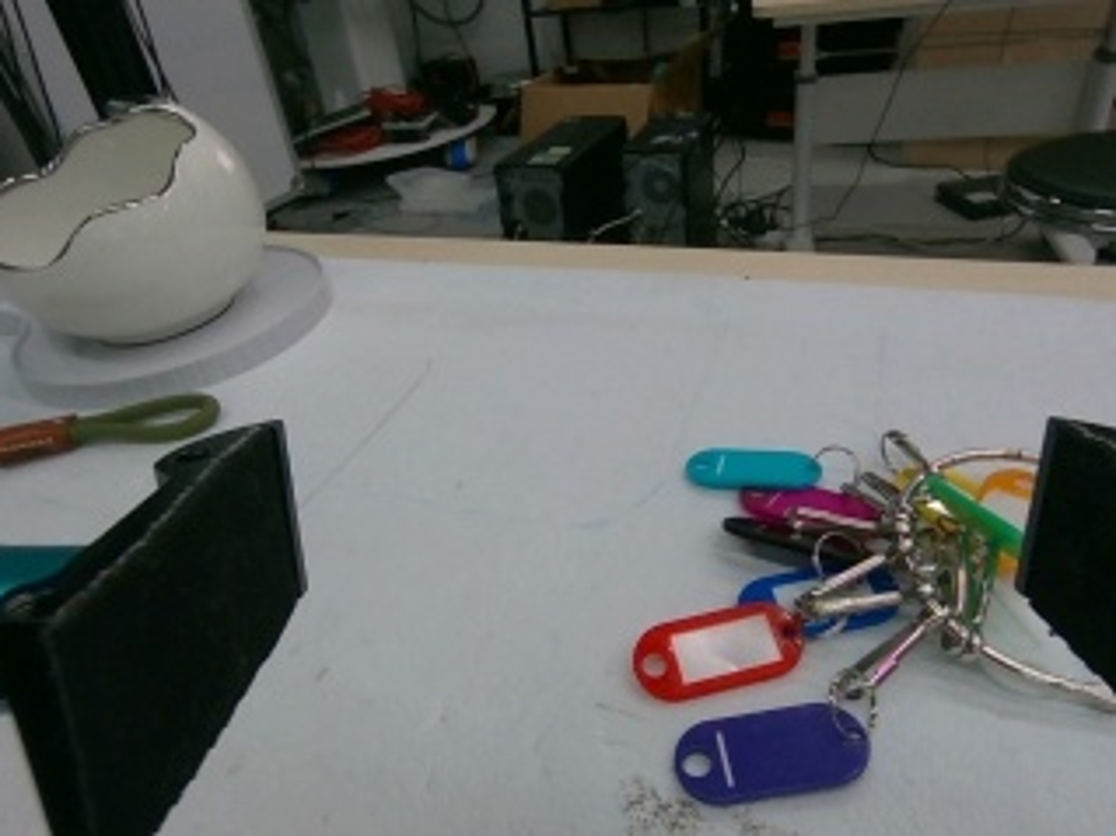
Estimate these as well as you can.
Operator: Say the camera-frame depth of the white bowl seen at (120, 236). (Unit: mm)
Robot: 339 millimetres.
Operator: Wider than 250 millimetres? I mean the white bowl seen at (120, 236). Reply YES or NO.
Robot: NO.
